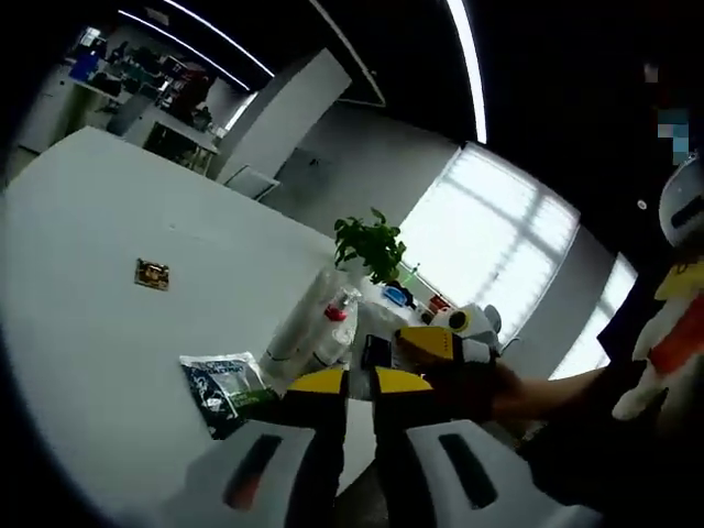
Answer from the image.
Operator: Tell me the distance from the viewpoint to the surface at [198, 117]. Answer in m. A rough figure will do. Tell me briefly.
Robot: About 2.3 m.
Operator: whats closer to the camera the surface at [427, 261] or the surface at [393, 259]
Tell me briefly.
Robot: Looks like the surface at [393, 259].
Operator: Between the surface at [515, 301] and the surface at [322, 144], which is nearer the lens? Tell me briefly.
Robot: Closer: the surface at [515, 301]
